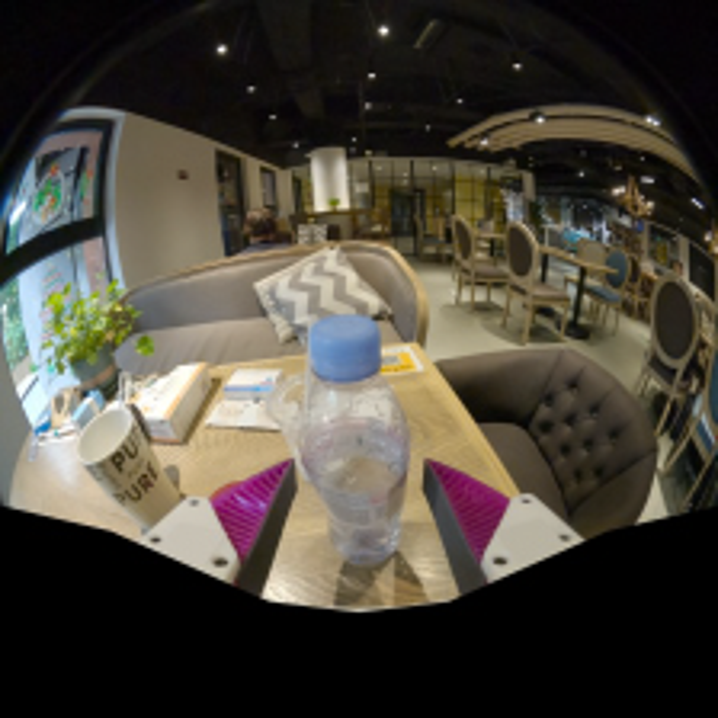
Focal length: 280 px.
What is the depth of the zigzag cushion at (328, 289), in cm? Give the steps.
True size ~ 41.5 cm
Endpoints: (271, 305), (361, 281)
Size in the image = sqrt((361 - 271)**2 + (305 - 281)**2) = 93 px
Depth = focal length * true size / size in the image = 280 * 41.5 / 93 = 124.9 cm
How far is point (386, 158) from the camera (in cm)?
495.6
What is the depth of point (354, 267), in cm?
132.7
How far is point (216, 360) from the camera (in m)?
1.056
